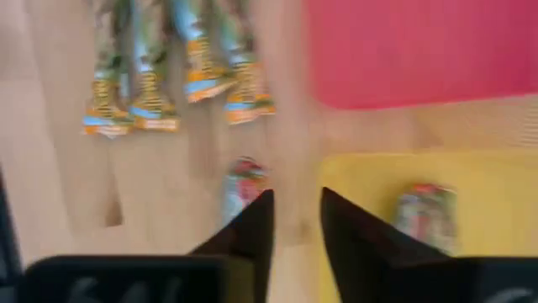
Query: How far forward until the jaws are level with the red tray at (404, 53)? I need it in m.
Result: About 0.18 metres
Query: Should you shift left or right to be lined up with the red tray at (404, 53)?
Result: Right
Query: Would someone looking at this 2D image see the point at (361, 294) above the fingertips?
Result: No
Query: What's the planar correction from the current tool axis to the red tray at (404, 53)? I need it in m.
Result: 0.12 metres to the right, then 0.05 metres up
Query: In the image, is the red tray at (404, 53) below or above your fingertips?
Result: Above
